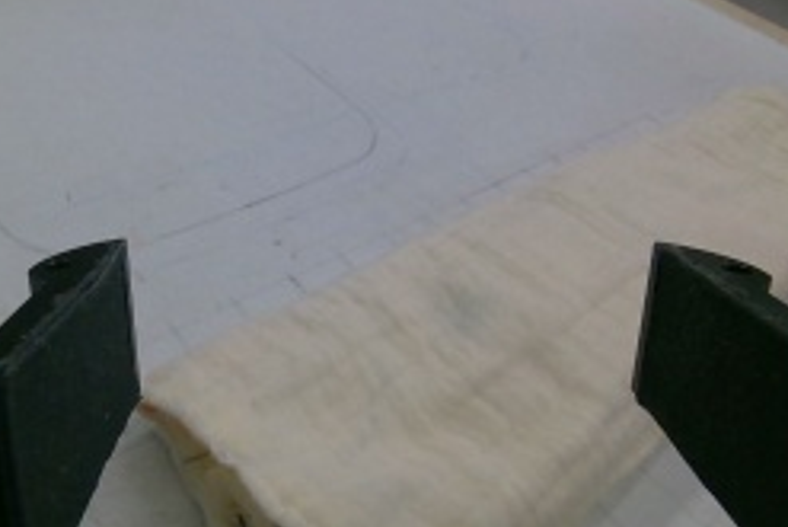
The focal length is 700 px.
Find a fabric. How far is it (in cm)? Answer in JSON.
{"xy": [406, 429], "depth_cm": 14.6}
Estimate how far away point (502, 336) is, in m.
0.17
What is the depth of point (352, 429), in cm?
14.2
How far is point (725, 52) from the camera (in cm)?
40.8
